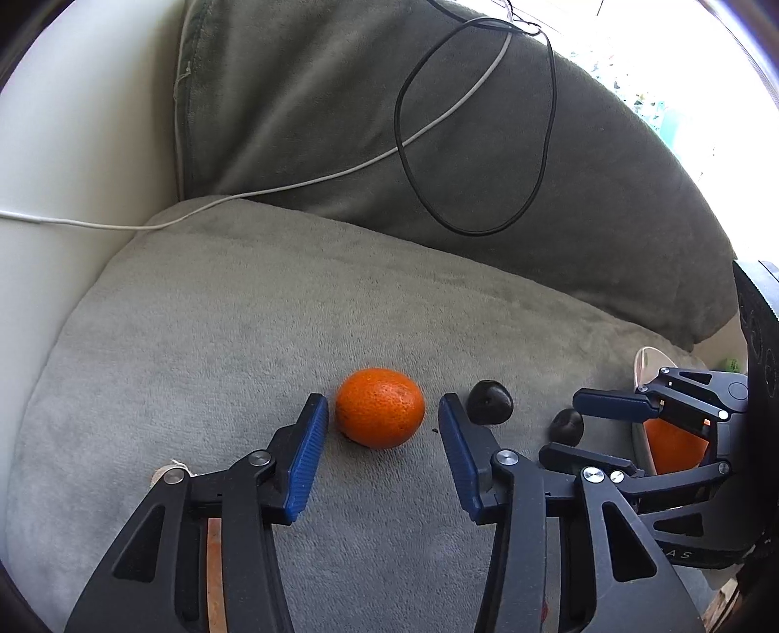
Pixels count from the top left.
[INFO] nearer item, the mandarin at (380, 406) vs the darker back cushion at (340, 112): mandarin
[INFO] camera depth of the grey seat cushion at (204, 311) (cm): 14
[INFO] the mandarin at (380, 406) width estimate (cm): 4
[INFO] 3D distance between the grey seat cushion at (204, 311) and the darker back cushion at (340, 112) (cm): 15
